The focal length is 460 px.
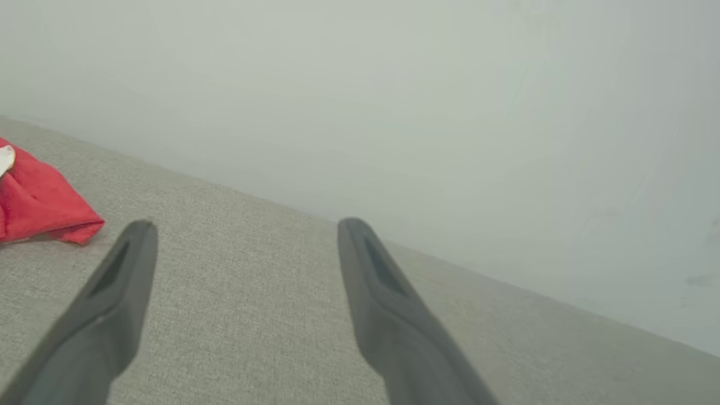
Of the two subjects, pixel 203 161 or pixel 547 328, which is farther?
pixel 203 161

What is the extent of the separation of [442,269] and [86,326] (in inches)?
18.11

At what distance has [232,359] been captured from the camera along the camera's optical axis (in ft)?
0.892

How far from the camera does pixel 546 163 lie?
0.700 metres

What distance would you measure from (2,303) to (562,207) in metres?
0.713

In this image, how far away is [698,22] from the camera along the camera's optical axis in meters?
0.631

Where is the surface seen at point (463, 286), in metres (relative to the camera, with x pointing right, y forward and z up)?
(0.101, 0.488, -0.085)

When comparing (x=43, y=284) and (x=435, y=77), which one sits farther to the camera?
(x=435, y=77)

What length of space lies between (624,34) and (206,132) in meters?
0.550

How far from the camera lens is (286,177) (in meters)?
0.669

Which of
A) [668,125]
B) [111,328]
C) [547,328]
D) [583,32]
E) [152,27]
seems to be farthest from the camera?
[668,125]

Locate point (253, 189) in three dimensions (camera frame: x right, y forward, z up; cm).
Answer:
(-16.0, 67.0, 1.9)

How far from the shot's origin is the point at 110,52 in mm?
558

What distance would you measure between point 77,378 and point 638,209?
32.25 inches

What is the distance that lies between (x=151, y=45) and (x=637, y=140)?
26.37 inches

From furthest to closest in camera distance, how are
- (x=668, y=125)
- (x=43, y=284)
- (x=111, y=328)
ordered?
1. (x=668, y=125)
2. (x=43, y=284)
3. (x=111, y=328)

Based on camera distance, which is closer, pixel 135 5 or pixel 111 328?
pixel 111 328

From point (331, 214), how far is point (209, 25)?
0.321m

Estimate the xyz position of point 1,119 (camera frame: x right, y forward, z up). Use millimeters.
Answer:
(-367, 403, 86)

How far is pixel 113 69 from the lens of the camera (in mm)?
568

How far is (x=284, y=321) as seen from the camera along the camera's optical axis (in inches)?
12.61

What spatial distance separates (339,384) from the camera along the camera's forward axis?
0.294m

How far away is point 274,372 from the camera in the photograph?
0.279 m
